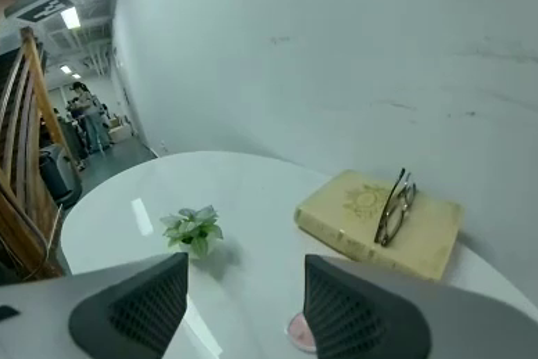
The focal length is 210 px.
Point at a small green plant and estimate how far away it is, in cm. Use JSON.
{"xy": [194, 229], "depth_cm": 27.5}
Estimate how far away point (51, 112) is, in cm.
228.0
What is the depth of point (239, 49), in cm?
55.7
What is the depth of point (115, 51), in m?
3.07
